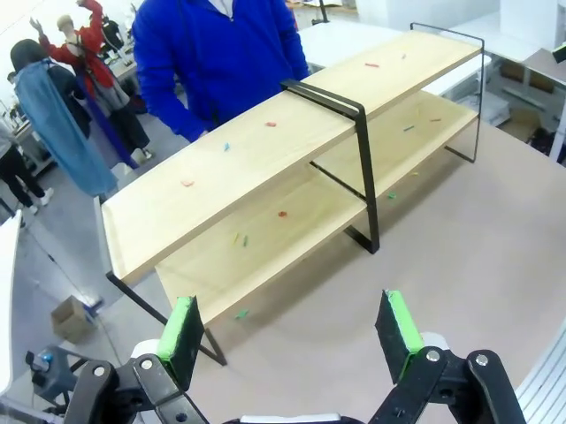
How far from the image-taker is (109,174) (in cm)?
257.1

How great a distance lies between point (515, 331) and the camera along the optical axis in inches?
18.94

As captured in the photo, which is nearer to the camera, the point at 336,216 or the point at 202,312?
the point at 202,312

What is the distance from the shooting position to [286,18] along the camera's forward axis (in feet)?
3.049

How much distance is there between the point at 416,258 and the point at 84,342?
6.736 ft

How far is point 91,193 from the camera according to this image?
8.418 ft

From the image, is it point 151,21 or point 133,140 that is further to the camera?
point 133,140

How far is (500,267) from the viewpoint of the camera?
576 millimetres

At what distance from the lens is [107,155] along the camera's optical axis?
2559mm

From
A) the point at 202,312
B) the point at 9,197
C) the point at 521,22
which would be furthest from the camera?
the point at 9,197

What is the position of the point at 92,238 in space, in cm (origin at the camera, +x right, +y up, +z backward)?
(-163.4, -18.2, -239.3)

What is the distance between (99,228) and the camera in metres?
0.427

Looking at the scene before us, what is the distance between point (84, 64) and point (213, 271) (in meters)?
2.773

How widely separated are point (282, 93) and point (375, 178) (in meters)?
0.244

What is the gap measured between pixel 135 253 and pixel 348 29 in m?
1.811

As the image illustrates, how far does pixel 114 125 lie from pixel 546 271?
3.192 meters

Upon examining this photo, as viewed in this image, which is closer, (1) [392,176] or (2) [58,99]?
(1) [392,176]

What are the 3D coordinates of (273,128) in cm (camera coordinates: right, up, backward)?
(-1.7, 14.0, -49.2)

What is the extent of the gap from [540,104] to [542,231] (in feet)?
7.876

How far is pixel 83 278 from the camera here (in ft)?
6.914

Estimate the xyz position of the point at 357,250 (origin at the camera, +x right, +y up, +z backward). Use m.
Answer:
(0.164, -0.074, -0.708)

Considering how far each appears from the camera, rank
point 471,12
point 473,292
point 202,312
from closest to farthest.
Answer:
1. point 202,312
2. point 473,292
3. point 471,12

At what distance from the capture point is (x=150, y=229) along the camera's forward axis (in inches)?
16.38
